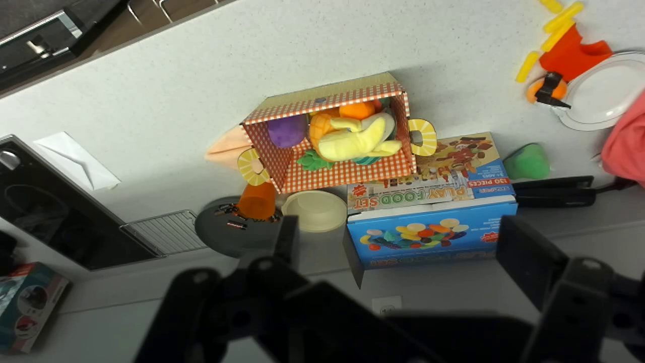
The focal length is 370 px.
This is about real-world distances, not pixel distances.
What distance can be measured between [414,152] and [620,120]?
381mm

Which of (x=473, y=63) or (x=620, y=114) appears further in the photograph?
(x=620, y=114)

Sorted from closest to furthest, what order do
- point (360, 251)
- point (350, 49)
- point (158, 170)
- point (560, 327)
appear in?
point (560, 327) < point (350, 49) < point (360, 251) < point (158, 170)

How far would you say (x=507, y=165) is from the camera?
756 mm

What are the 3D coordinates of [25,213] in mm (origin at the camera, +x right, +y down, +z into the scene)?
(-783, 81, 971)

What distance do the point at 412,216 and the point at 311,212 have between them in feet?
1.102

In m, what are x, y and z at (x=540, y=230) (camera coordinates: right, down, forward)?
(0.469, 0.104, 0.802)

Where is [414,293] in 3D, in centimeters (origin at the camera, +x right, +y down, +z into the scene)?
(20.3, 24.9, 82.4)

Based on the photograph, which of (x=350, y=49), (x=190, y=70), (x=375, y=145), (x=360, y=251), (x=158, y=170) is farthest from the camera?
(x=158, y=170)

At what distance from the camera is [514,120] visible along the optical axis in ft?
2.275

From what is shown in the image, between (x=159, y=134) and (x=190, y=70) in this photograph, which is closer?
(x=190, y=70)

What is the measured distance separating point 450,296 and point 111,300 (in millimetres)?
1009

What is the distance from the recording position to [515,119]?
2.268 ft

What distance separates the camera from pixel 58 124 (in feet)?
2.454

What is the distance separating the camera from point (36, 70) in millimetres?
830

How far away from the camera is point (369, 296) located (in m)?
0.857

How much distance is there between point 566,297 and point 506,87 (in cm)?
63.7

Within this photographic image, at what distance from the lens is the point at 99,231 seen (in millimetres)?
1022

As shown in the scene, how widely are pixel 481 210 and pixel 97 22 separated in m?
0.943

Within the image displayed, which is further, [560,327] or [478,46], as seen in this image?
[478,46]

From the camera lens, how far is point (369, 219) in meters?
0.646

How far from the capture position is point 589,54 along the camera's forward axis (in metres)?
0.578

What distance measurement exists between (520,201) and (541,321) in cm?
82.1
